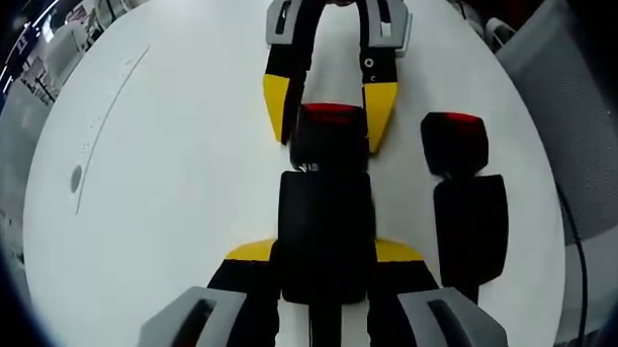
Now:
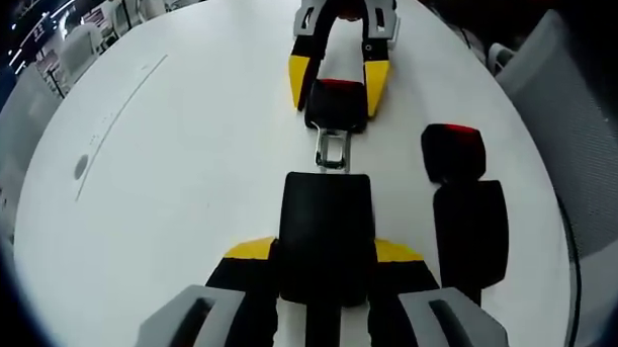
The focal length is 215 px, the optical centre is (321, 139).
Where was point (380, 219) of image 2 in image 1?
[380, 215]
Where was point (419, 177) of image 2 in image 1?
[420, 171]
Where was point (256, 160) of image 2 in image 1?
[248, 158]
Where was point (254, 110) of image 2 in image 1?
[242, 102]
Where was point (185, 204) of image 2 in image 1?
[182, 211]
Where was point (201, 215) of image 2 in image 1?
[199, 222]
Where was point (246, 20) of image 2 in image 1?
[230, 1]
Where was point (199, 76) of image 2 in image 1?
[184, 67]
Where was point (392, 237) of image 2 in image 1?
[392, 235]
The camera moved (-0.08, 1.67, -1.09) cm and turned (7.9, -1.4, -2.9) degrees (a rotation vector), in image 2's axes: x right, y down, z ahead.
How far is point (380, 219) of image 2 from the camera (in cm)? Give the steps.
Match in image 1: (380, 215)
Lens distortion: small
Without the rotation = (380, 215) rotated by (-7.9, 1.4, 2.9) degrees = (385, 254)
Disparity in y = 254 - 219 = 35 px
Pixels from centre = 254 - 139 = 115 px
Depth = (focal length · move down - pixels from centre · move ahead) / disparity = (215 · 1.67 - 115 · (-1.09)) / 35 = (359.05 - (-125.35)) / 35 = 484.4 / 35 = 13.8 cm
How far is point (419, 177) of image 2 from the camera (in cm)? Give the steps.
Match in image 1: (420, 171)
Lens distortion: too large to triangulate
Depth ≈ 15.3 cm
